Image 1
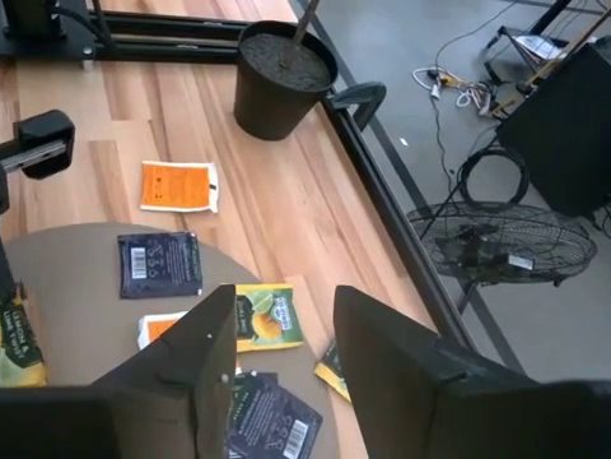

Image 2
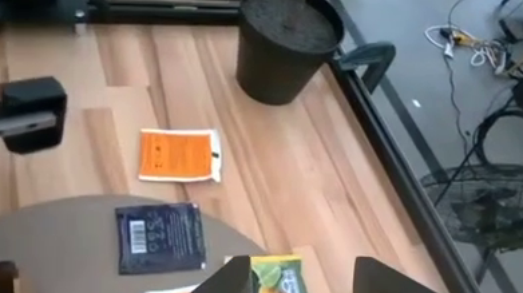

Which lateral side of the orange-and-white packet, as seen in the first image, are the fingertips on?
right

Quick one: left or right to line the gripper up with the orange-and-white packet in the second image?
left

